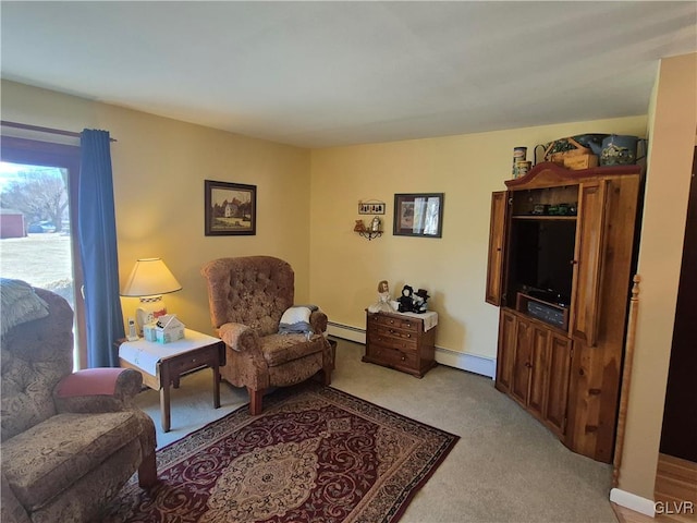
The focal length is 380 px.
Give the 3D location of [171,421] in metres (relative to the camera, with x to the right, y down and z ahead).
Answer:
(-1.36, 1.22, 2.89)

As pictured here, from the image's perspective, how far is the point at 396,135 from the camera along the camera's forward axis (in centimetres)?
397

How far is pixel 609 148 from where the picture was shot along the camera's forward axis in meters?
2.49

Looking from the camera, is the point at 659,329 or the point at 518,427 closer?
the point at 659,329

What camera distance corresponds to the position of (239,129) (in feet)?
12.5

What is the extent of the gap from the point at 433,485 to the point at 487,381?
173 centimetres

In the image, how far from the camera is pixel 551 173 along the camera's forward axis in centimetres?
276

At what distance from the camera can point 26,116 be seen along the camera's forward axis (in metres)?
2.62

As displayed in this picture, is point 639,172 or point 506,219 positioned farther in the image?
point 506,219

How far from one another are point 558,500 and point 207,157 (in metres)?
3.91

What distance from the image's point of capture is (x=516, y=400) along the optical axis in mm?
3240

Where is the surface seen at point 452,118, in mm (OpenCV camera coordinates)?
(890, -1225, 3225)

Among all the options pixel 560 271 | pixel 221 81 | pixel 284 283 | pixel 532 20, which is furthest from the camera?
pixel 284 283

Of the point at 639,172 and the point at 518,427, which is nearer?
the point at 639,172

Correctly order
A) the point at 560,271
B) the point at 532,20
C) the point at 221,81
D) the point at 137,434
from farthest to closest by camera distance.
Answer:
the point at 560,271 → the point at 221,81 → the point at 137,434 → the point at 532,20

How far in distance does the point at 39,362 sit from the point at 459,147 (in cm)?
378

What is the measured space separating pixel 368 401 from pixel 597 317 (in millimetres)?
1863

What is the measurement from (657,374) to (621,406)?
26 centimetres

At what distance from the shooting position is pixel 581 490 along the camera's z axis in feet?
7.36

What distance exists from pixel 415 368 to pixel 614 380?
1.75 metres

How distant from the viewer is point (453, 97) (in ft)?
8.79

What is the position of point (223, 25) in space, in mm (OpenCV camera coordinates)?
(-564, -1067, 1706)

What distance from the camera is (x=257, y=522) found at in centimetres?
196
